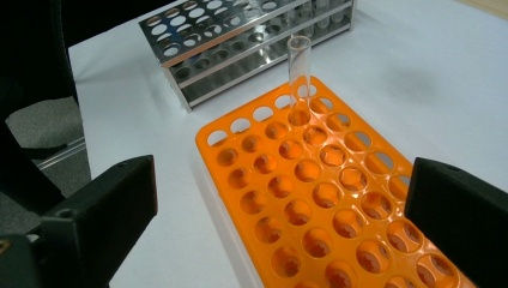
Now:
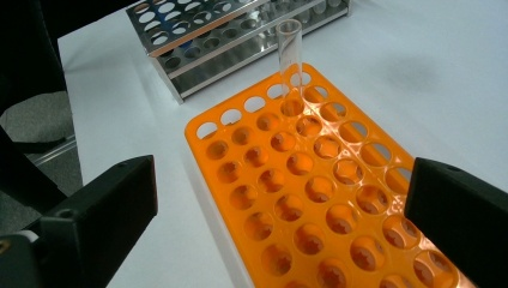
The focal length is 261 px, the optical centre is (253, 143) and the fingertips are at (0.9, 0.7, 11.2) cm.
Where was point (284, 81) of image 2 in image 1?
[292, 92]
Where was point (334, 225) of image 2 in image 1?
[340, 229]
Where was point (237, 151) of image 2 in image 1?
[247, 159]
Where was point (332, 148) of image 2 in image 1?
[336, 156]
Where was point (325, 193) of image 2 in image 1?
[330, 200]
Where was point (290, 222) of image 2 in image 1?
[298, 226]
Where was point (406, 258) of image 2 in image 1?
[409, 261]
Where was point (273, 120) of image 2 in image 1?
[281, 129]
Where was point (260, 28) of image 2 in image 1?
[267, 41]
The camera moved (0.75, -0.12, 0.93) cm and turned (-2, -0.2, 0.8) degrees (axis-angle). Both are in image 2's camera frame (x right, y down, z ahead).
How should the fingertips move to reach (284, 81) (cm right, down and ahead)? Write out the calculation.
Match in image 1: (292, 92)
Lens distortion: small
With the camera's turn undone = (292, 92) rotated by (2, 0.2, -0.8) degrees = (292, 82)
Disparity in x = 292 − 284 = 8 px, too small to triangulate
Estimated depth ≈ 18.2 cm
Right of the camera = (x − centre x) × depth / focal length = (284 − 253) × 18.2 / 261 = 2.2 cm
Down from the camera = (y − centre y) × depth / focal length = (81 − 143) × 18.2 / 261 = -4.3 cm
From the fingertips = (right, down, depth) − fingertips = (2.2, -4.3, 18.2) − (0.9, 0.7, 11.2) = (1.3, -5.0, 7.0) cm
Between the fingers? no
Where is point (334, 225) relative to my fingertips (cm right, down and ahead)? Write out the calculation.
Match in image 1: (340, 229)
Lens distortion: small
With the camera's turn undone = (340, 229) rotated by (2, 0.2, -0.8) degrees = (341, 218)
Disparity in x = 341 − 334 = 7 px, too small to triangulate
Estimated depth ≈ 15.7 cm
Right of the camera = (x − centre x) × depth / focal length = (334 − 253) × 15.7 / 261 = 4.9 cm
Down from the camera = (y − centre y) × depth / focal length = (225 − 143) × 15.7 / 261 = 4.9 cm
From the fingertips = (right, down, depth) − fingertips = (4.9, 4.9, 15.7) − (0.9, 0.7, 11.2) = (4.0, 4.2, 4.5) cm
Between the fingers? no
